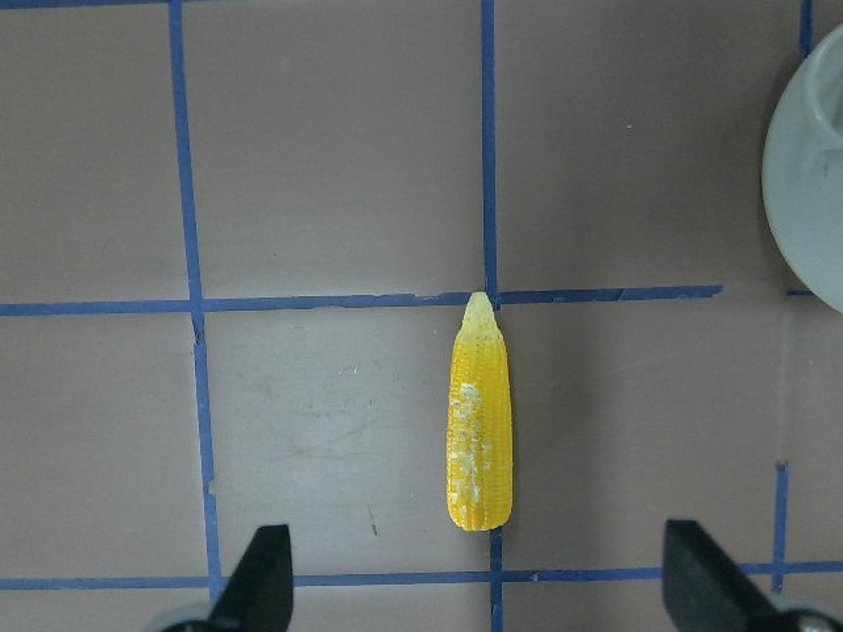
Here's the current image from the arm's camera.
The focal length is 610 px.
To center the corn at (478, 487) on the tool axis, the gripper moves 29 mm to the right and 108 mm down.
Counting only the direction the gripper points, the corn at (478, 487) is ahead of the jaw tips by 306 mm.
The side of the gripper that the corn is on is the right.
